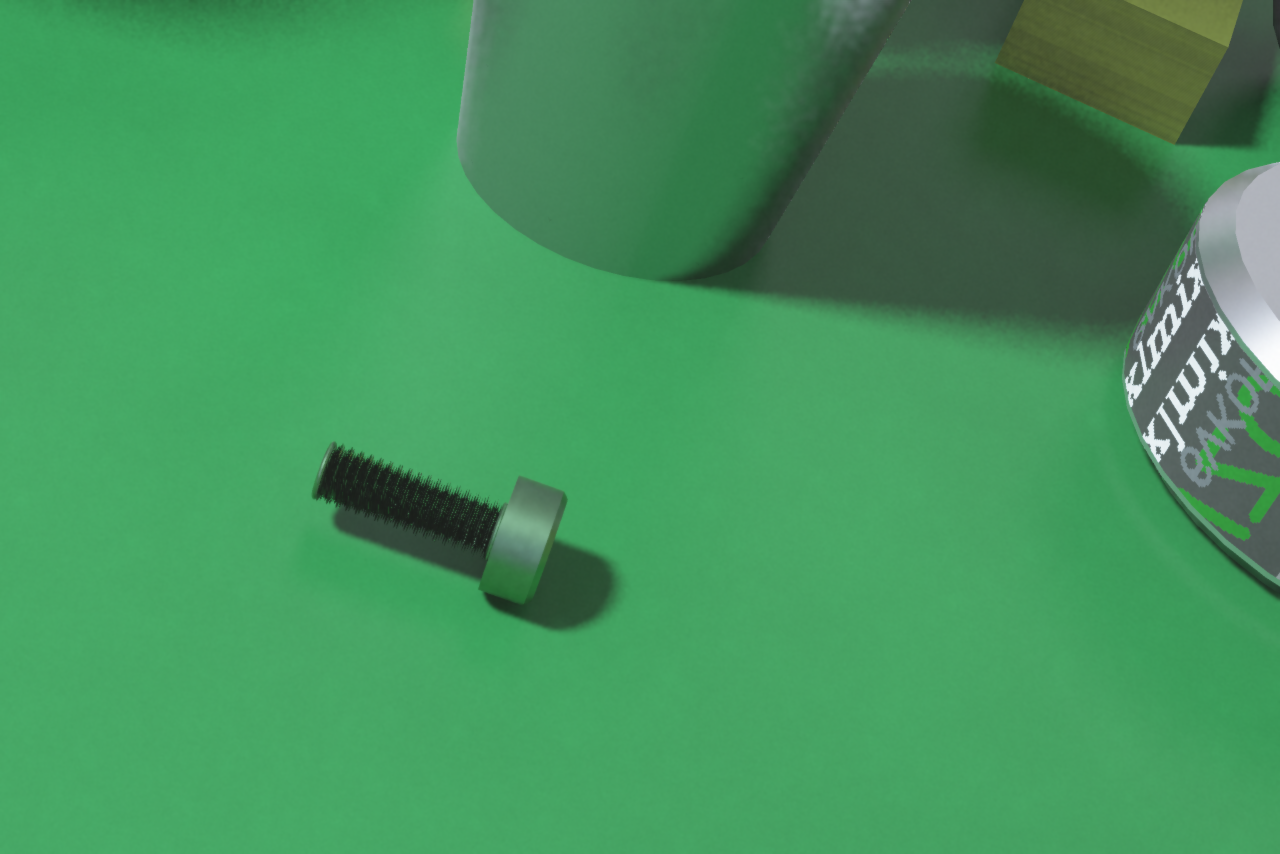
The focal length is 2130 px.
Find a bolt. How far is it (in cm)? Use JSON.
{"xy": [467, 522], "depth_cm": 26.3}
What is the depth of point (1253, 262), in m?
0.312
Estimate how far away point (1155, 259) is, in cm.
37.3
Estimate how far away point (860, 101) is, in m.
0.384
